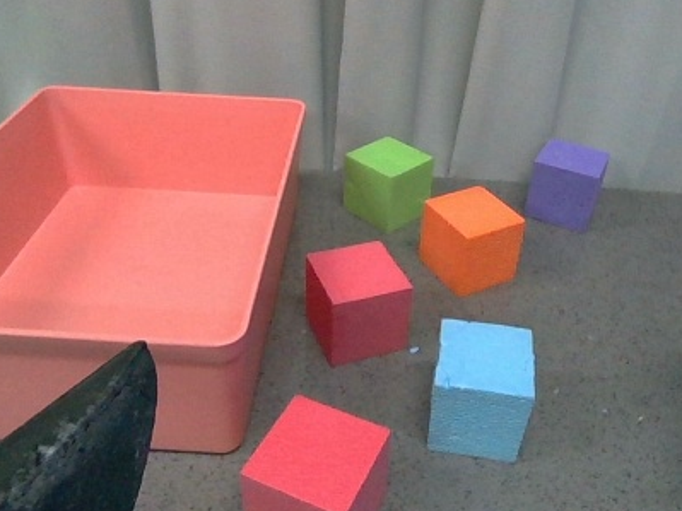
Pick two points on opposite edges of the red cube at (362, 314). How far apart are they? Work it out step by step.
Real size ≈ 8.3 cm
Endpoints: (347, 247), (372, 357)
Apparent size = √((372 − 347)² + (357 − 247)²) = 113 px
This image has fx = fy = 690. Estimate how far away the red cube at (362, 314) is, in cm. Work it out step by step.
Depth = focal length × real size ÷ apparent size = 690 × 8.3 ÷ 113 = 50.7 cm
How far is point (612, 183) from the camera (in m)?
0.750
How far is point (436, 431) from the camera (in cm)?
42.6
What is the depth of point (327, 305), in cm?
47.3
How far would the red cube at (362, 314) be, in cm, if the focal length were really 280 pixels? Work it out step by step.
Depth = focal length × real size ÷ apparent size = 280 × 8.3 ÷ 113 = 20.6 cm
